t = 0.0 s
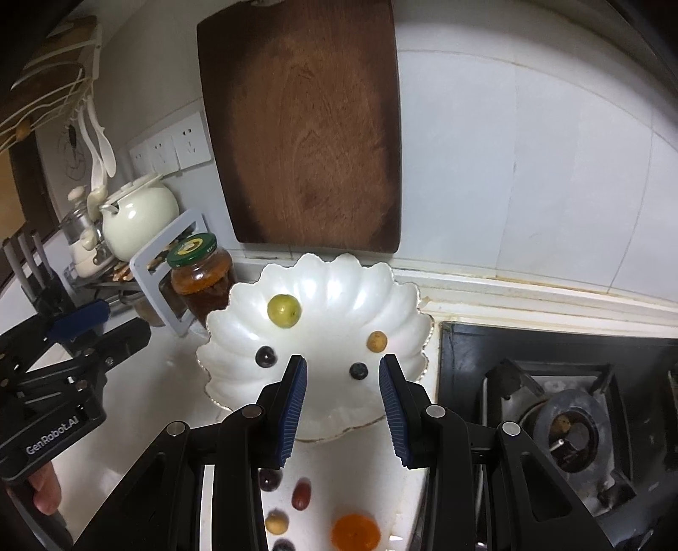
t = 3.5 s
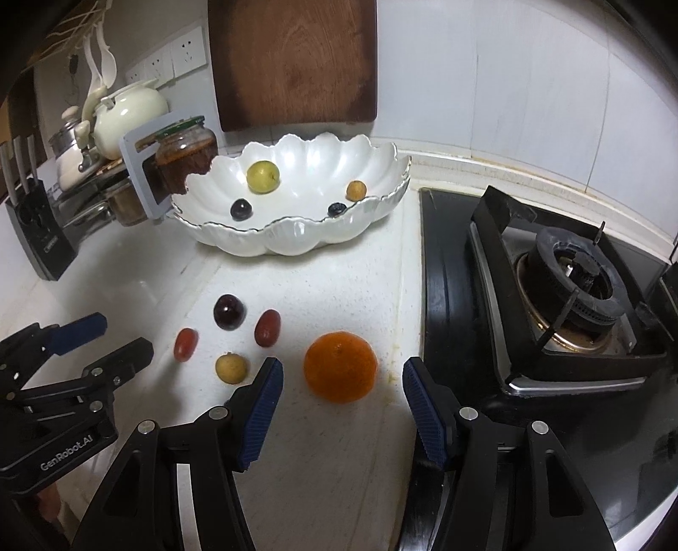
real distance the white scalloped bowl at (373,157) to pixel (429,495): 37.4 centimeters
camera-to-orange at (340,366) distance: 14.1 centimeters
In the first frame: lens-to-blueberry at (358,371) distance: 29.5 centimeters
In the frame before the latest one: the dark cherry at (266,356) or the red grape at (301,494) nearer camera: The red grape
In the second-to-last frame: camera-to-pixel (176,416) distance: 27.6 centimeters
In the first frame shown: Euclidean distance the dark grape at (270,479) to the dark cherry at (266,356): 15.5 centimeters
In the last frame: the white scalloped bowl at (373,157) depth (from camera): 33.0 centimeters
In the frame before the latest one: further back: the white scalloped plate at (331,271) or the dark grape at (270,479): The white scalloped plate
